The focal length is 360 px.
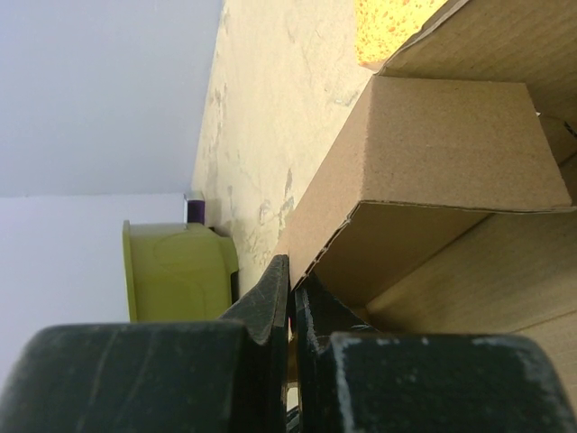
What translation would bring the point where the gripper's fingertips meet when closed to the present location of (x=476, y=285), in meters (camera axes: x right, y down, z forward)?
(0.090, 0.013, 0.023)

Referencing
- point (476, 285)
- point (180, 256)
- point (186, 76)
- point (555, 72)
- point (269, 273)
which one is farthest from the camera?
point (186, 76)

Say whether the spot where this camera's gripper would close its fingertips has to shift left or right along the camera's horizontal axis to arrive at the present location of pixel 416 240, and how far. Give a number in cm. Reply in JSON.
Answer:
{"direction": "right", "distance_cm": 6.0}

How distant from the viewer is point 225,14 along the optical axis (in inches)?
21.55

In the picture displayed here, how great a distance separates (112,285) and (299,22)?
0.738 m

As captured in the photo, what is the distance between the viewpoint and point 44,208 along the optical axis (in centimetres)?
84.4

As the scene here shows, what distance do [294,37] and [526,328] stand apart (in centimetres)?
30.6

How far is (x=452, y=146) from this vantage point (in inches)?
3.20

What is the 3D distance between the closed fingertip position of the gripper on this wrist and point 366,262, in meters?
0.055

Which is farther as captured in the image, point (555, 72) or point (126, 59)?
point (126, 59)

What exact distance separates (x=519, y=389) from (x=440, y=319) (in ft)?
0.589

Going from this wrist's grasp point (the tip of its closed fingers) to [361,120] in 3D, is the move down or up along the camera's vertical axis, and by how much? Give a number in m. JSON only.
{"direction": "up", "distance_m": 0.044}

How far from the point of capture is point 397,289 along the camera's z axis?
22.5 centimetres

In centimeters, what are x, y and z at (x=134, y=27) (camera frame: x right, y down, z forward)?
(-25.4, -30.7, 55.4)

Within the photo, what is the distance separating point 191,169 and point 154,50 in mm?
354

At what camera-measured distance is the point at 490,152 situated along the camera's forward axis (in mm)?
80

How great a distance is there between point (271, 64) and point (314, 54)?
0.102 metres

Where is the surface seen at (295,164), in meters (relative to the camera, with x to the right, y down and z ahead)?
(0.000, -0.057, 0.355)

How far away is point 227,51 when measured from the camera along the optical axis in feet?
1.808

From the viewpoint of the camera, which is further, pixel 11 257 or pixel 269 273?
pixel 11 257

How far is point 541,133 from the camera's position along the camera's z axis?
8.2cm

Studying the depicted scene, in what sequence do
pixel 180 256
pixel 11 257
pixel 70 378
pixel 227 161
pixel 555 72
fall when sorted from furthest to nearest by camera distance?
pixel 11 257, pixel 227 161, pixel 180 256, pixel 555 72, pixel 70 378

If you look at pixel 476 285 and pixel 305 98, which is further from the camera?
pixel 305 98

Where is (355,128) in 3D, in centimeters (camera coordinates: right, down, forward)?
(1.6, -2.5, 9.4)

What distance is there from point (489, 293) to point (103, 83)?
27.17 inches

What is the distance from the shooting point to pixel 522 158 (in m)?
0.079

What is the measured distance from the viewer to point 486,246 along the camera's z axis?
16.7cm
